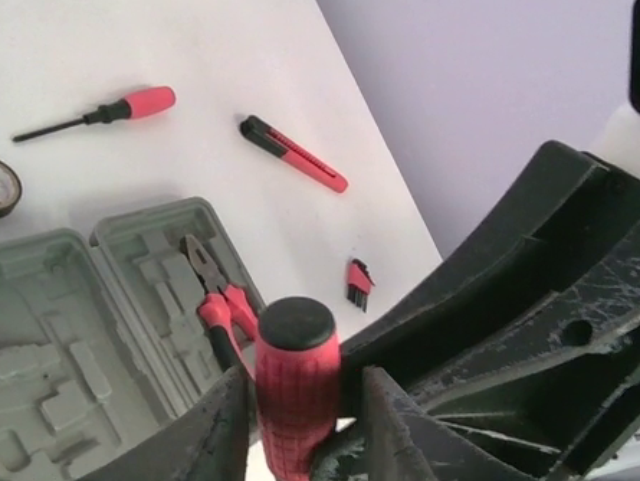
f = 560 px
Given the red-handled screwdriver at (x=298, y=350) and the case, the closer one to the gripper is the red-handled screwdriver.
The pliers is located 31.7 cm from the end effector's fingertips.
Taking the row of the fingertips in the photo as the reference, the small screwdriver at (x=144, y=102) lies above it.
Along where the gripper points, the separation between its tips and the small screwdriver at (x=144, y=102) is 37.0 cm.
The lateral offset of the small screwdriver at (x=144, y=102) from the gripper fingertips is 14.3 cm to the left.
